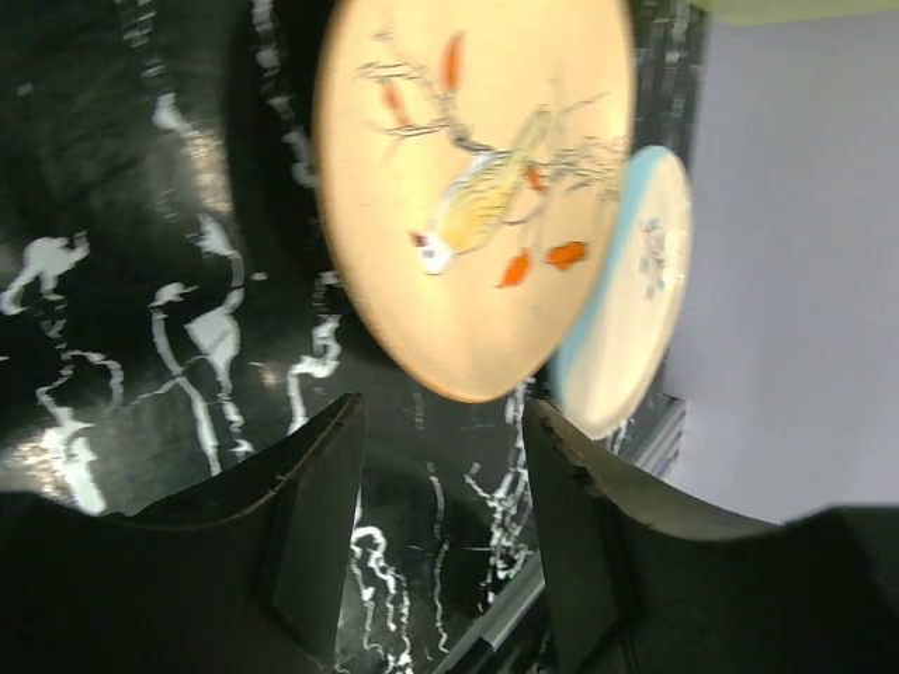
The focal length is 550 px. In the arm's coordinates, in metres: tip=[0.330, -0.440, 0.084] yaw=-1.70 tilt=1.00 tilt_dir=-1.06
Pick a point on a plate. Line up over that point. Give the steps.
Plate: at (472, 122)
Going straight down, the gripper lands at: (288, 353)
Gap right in the image ≈ 0.086 m
Gap up in the image ≈ 0.079 m
Image right, in the arm's axes = (cos(yaw), sin(yaw)) = (cos(-1.70), sin(-1.70)) = (-0.129, -0.992)
Image up, in the arm's axes = (-sin(yaw), cos(yaw)) = (0.992, -0.129)
Move = gap right * image right + gap up * image up = 0.086 * (-0.129, -0.992) + 0.079 * (0.992, -0.129) = (0.067, -0.096) m
Target = tip + move = (0.330, -0.440) + (0.067, -0.096) = (0.397, -0.536) m
Length of the move = sqrt(0.067^2 + (-0.096)^2) = 0.117 m
Already lined up (within 0.02 m)? 0.117 >= 0.02, so no
